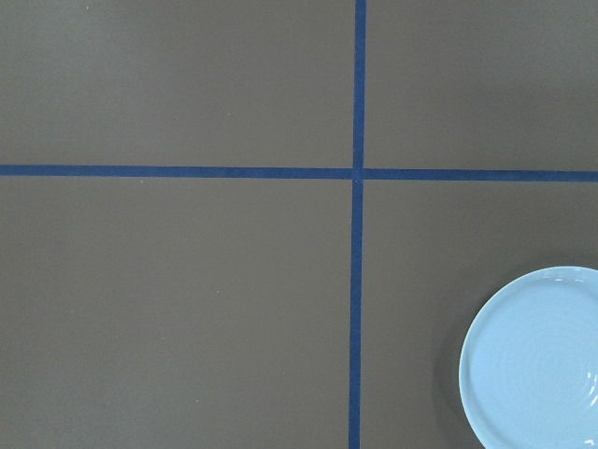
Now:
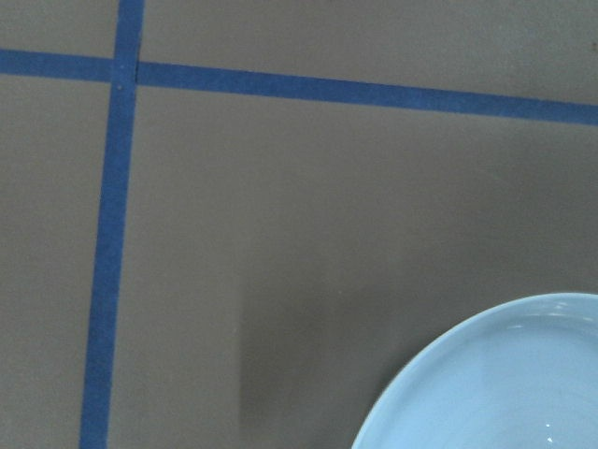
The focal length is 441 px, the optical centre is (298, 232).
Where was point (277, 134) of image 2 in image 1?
[392, 219]
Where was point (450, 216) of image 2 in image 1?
[476, 249]
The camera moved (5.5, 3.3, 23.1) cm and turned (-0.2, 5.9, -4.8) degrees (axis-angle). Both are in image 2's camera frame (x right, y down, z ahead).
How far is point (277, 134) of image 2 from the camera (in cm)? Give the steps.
Match in image 1: (392, 219)
Lens distortion: small
With the camera's turn undone = (392, 219) rotated by (0.2, -5.9, 4.8) degrees = (346, 224)
Disparity in y = 224 − 134 = 90 px
Pixels from centre = 224 − 232 = -8 px
Depth = (focal length × move down − pixels from centre × move ahead) ÷ disparity = (441 × 3.3 − (-8) × 23.1) ÷ 90 = (1455.3 − (-184.8)) ÷ 90 = 1640.1 ÷ 90 = 18.2 cm
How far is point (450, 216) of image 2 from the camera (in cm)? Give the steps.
Match in image 1: (476, 249)
Lens distortion: small
With the camera's turn undone = (476, 249) rotated by (0.2, -5.9, 4.8) degrees = (423, 259)
Disparity in y = 259 − 216 = 43 px
Pixels from centre = 259 − 232 = 27 px
Depth = (focal length × move down − pixels from centre × move ahead) ÷ disparity = (441 × 3.3 − 27 × 23.1) ÷ 43 = (1455.3 − 623.7) ÷ 43 = 831.6 ÷ 43 = 19.3 cm
